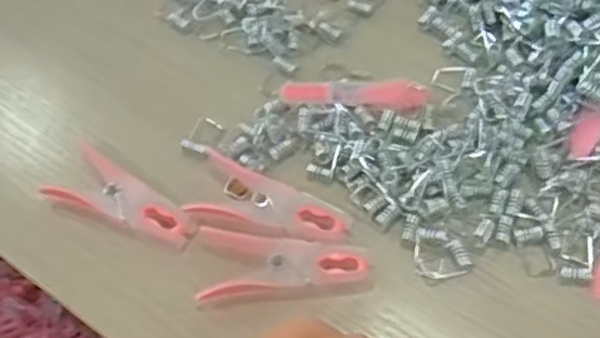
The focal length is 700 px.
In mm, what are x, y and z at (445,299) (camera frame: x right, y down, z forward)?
(66, 60, 316)

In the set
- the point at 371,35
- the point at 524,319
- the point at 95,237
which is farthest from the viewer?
the point at 371,35

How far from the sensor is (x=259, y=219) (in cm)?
33.6

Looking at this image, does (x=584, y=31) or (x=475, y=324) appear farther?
(x=584, y=31)

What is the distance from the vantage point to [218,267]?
329mm

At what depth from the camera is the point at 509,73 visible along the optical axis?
367 millimetres

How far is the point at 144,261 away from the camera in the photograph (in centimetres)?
33.2

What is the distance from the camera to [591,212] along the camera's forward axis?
1.063ft

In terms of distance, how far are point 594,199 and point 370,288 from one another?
0.114 metres

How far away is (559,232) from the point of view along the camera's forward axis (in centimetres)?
32.1

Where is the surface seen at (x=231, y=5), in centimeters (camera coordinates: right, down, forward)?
(-3.9, -9.4, 41.0)

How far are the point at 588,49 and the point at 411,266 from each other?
0.465ft

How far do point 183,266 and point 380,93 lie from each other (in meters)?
0.135

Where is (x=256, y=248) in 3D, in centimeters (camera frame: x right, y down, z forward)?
(-2.1, 3.8, 33.0)

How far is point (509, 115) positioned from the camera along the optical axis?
1.165 ft

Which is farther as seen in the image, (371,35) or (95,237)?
(371,35)

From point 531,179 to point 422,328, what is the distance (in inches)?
3.61

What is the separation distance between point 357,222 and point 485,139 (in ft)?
0.252

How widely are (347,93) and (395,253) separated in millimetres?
91

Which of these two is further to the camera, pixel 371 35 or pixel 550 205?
pixel 371 35

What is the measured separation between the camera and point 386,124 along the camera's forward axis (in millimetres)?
362

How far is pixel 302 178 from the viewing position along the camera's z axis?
0.354m

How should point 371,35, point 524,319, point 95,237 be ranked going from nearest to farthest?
1. point 524,319
2. point 95,237
3. point 371,35
